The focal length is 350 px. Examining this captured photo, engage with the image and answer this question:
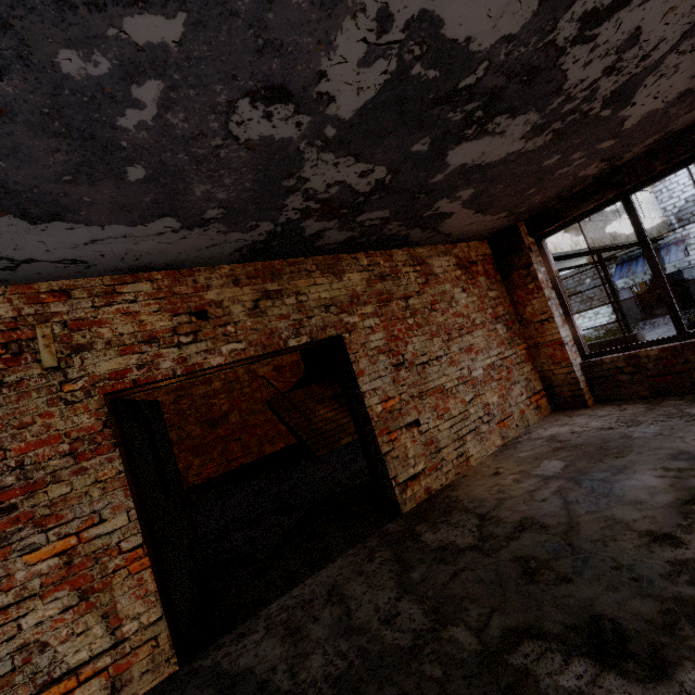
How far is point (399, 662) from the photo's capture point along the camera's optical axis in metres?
2.06

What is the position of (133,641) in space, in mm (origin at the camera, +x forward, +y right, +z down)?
(2564, -1583, 2168)

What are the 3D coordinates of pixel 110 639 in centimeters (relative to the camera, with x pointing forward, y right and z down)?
(251, -171, 210)

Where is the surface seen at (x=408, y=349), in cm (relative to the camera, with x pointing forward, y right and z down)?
(465, 82, 2)

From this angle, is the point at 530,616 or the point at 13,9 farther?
the point at 530,616

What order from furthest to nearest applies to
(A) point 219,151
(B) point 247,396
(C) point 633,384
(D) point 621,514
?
(B) point 247,396, (C) point 633,384, (D) point 621,514, (A) point 219,151

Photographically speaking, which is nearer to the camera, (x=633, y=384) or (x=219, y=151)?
(x=219, y=151)

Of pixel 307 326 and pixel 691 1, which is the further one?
pixel 307 326

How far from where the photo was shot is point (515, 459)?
175 inches

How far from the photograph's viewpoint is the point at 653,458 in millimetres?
3363

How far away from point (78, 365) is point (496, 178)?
437cm

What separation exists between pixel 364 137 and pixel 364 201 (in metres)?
0.91

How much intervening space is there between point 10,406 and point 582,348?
23.1 ft

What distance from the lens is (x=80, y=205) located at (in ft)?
6.96

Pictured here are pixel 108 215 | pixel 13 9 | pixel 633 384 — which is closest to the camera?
pixel 13 9

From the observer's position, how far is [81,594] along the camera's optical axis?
2.49 meters

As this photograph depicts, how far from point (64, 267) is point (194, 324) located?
3.43 feet

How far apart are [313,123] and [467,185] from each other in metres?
2.20

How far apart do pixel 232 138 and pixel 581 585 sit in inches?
135

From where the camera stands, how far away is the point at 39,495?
250cm

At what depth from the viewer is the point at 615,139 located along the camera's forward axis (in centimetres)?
379

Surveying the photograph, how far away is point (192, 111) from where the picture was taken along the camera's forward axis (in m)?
1.74

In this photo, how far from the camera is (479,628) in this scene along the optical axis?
6.93 feet
